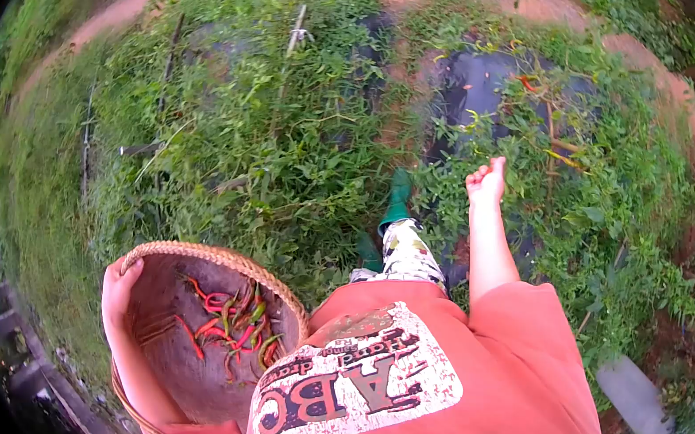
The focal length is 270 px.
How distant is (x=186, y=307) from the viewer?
0.51m

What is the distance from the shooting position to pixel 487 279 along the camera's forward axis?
37.4 cm

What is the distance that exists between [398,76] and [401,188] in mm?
492

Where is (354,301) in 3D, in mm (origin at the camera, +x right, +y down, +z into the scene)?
(10, 147, 456)

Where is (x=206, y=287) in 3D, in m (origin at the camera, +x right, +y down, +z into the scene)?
(-0.292, 0.146, 0.495)

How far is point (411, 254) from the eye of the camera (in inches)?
26.87

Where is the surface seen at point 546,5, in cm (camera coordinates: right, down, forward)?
(99.2, -109.3, 78.5)

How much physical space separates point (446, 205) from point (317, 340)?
2.032ft

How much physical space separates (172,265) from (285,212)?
0.30m

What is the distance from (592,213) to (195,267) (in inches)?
27.05

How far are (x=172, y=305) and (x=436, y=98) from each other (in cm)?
117.2

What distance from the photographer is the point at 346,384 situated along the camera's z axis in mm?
215

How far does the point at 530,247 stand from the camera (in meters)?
0.95

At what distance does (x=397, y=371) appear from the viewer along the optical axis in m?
0.22

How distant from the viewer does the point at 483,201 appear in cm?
44.1

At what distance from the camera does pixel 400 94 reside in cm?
105.8

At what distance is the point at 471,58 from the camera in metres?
0.89

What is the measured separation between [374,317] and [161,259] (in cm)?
39.5
